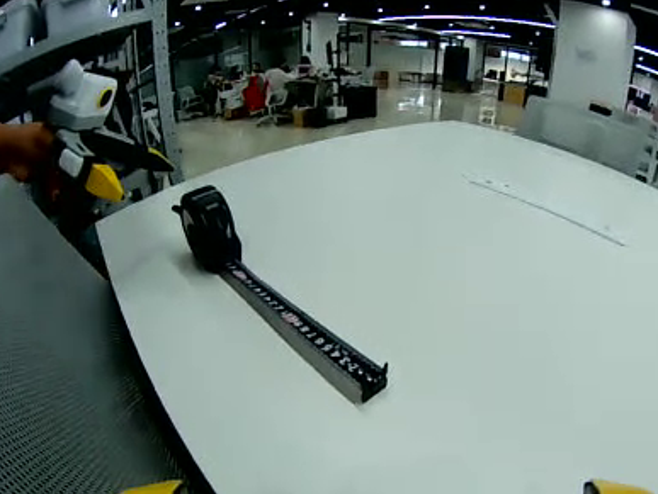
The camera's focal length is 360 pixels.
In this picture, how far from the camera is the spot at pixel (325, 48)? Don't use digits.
Five hundred ninety-seven centimetres

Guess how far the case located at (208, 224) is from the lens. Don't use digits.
Thirty-eight centimetres

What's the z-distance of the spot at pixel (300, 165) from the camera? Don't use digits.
Seventy-three centimetres

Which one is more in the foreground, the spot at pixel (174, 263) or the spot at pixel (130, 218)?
The spot at pixel (174, 263)

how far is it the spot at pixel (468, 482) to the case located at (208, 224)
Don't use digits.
Thirty-four centimetres

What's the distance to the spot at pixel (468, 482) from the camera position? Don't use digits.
Seventeen centimetres

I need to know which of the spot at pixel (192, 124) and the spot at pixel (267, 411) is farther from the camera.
The spot at pixel (192, 124)

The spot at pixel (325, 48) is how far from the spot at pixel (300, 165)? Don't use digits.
Six hundred thirty-three centimetres

